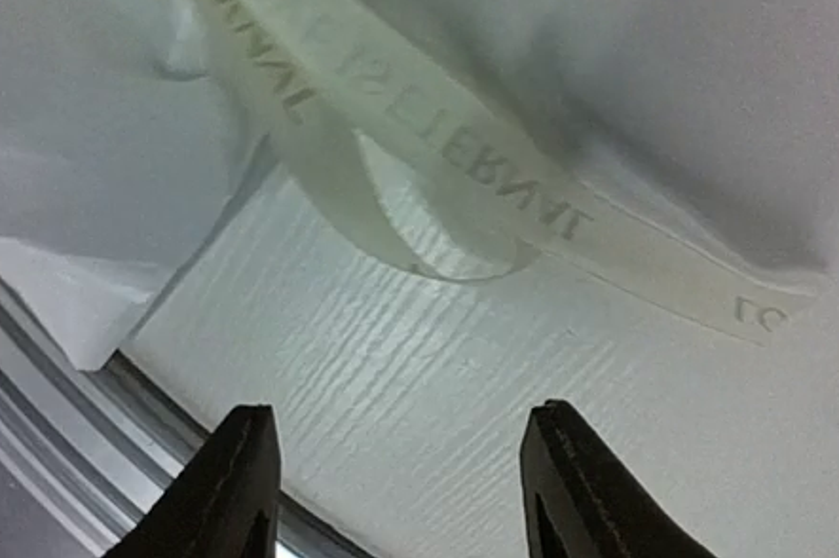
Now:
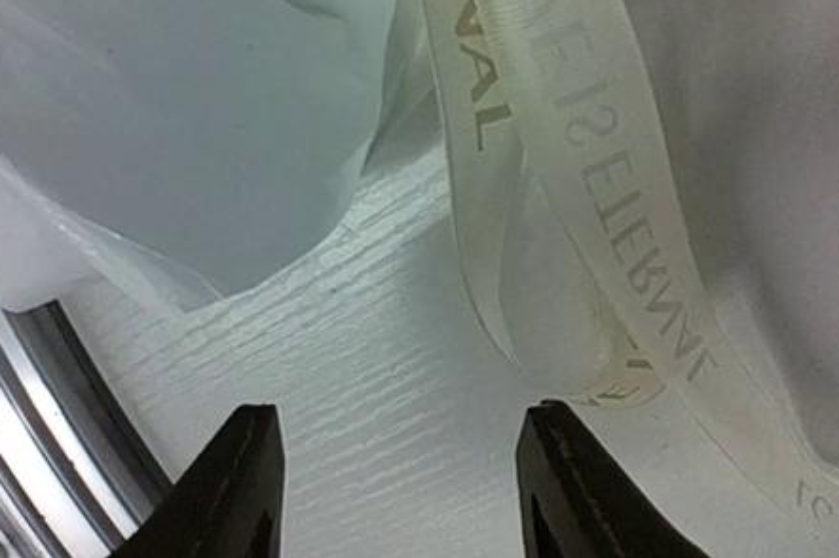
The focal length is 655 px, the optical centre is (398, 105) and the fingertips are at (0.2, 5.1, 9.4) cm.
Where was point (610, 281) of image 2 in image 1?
[453, 182]
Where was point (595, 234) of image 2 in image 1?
[421, 151]
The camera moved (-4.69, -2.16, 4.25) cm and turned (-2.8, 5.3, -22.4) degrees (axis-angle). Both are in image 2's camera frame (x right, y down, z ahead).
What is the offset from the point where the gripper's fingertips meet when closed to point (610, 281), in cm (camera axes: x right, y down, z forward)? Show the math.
Same point in image 1: (453, 182)
Lens distortion: large, but it mostly cancels out here
With the camera's turn undone = (453, 182) rotated by (2.8, -5.3, 22.4) degrees = (367, 154)
Disparity in x = 367 - 610 = -243 px
Pixels from centre = 367 - 398 = -31 px
Depth = (focal length * move right - pixels from centre * move ahead) / disparity = (655 * (-4.69) - (-31) * 4.25) / (-243) = (-3071.95 - (-131.75)) / (-243) = -2940.2 / (-243) = 12.1 cm
Right of the camera ~ 4.2 cm
Down from the camera ~ 3.5 cm
From the fingertips = (right, down, depth) - fingertips = (4.2, 3.5, 12.1) - (0.2, 5.1, 9.4) = (4.0, -1.6, 2.7) cm
If I closed now, would that point be between the fingertips? no
